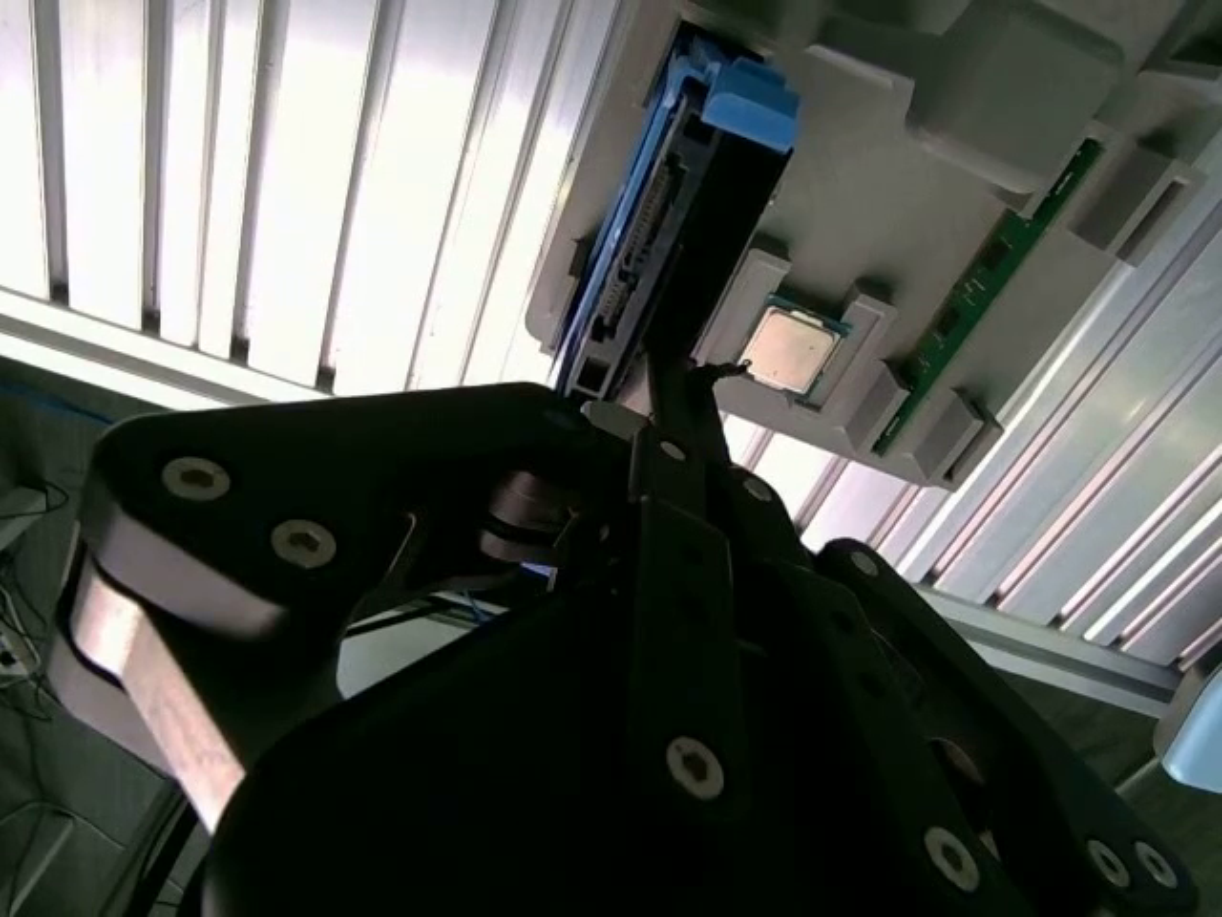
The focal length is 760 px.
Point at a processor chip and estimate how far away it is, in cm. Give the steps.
Pixel: (791, 344)
Opposite edges: (770, 385), (806, 315)
Size in the image = √((806 - 770)² + (385 - 315)²) = 79 px
True size ≈ 3.2 cm
Depth = focal length · true size / size in the image = 760 · 3.2 / 79 = 30.8 cm
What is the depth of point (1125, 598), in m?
0.390
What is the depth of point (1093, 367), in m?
0.319
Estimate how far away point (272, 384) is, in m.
0.347
